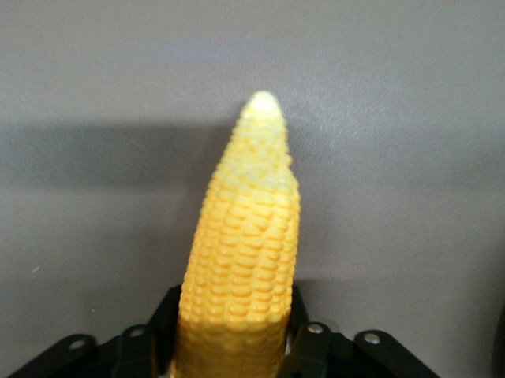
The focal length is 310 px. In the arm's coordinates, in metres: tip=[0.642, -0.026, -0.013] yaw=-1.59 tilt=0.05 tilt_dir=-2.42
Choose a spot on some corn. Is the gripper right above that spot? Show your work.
Corn: pixel (235, 297)
Spot straight below the gripper: (234, 301)
Error right in the picture ~ 0.002 m
Error up in the picture ~ 0.027 m
Picture right, in the arm's axes = (cos(yaw), sin(yaw)) = (cos(-1.59), sin(-1.59)) = (-0.019, -1.000)
Picture up, in the arm's axes = (-sin(yaw), cos(yaw)) = (1.000, -0.019)
Move = error right * picture right + error up * picture up = 0.002 * (-0.019, -1.000) + 0.027 * (1.000, -0.019) = (0.027, -0.003) m
New position = tip + move = (0.642, -0.026) + (0.027, -0.003) = (0.669, -0.029) m
Length of the move = sqrt(0.027**2 + (-0.003)**2) = 0.027 m
Lined up (within 0.02 m)? 0.027 >= 0.02, so no
